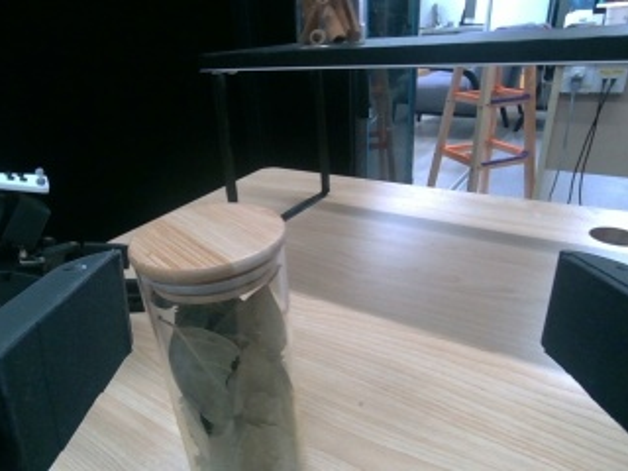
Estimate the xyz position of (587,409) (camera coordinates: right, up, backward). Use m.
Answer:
(0.163, -0.104, -0.259)

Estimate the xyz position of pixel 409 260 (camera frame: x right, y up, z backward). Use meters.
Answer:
(0.096, -0.025, -0.436)

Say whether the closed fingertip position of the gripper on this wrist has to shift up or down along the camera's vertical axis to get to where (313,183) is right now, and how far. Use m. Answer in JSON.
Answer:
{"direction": "up", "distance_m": 0.091}

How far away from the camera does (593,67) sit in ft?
4.312

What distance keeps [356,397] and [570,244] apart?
0.993ft

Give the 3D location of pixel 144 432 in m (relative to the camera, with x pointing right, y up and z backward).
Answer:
(-0.109, -0.126, -0.269)

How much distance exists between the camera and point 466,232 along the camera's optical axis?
1.597ft

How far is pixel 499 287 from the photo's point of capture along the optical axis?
1.235 ft

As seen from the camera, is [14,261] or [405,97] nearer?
[14,261]

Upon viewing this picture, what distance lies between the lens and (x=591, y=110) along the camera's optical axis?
1.369 m

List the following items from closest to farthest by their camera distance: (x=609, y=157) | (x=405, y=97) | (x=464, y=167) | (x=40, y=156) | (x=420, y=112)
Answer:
(x=40, y=156)
(x=609, y=157)
(x=405, y=97)
(x=464, y=167)
(x=420, y=112)

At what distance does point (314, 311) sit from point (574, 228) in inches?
12.52

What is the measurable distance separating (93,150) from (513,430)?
4.050ft

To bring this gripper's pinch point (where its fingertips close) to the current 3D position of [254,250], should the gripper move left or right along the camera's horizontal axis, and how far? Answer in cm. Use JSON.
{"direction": "left", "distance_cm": 2.6}

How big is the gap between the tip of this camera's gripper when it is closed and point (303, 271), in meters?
0.315

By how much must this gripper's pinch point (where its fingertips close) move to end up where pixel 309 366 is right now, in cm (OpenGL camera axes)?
(-0.9, -8.6, -19.2)

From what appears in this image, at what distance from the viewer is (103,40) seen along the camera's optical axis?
1132mm

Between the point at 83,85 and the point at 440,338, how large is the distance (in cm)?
116.8

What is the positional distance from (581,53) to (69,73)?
3.888 ft

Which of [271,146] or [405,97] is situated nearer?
[271,146]

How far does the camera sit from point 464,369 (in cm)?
29.1

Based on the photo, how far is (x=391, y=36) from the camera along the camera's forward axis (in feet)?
5.869

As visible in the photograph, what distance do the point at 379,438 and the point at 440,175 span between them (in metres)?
2.379

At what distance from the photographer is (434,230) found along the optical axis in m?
0.496

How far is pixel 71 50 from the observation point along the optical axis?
1.073 metres

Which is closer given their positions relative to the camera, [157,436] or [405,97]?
[157,436]

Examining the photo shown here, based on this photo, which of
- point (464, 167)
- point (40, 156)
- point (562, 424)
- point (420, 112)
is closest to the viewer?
point (562, 424)
